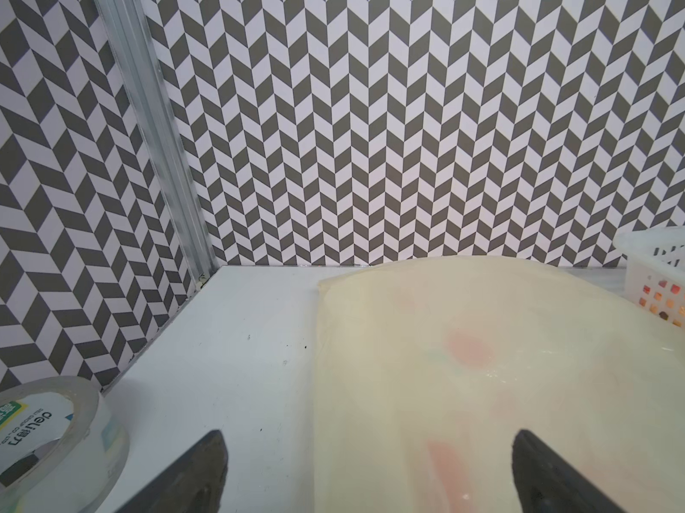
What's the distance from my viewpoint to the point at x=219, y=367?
That's 0.303 m.
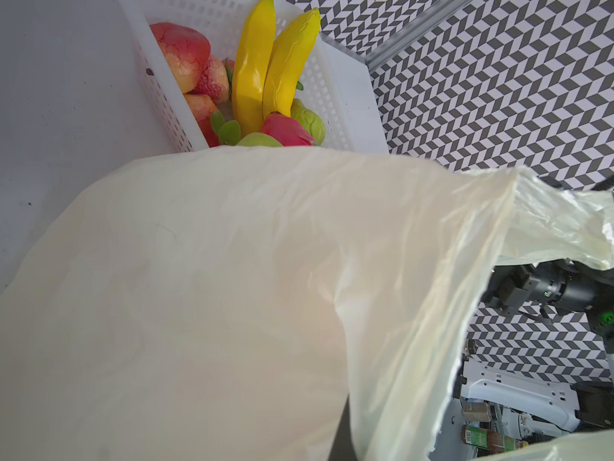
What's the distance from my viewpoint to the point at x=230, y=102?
That's 0.388 m.
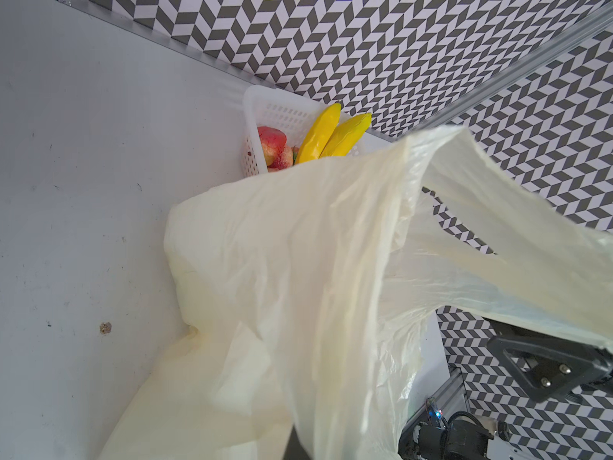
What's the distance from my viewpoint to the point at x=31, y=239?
That's 0.273 m.
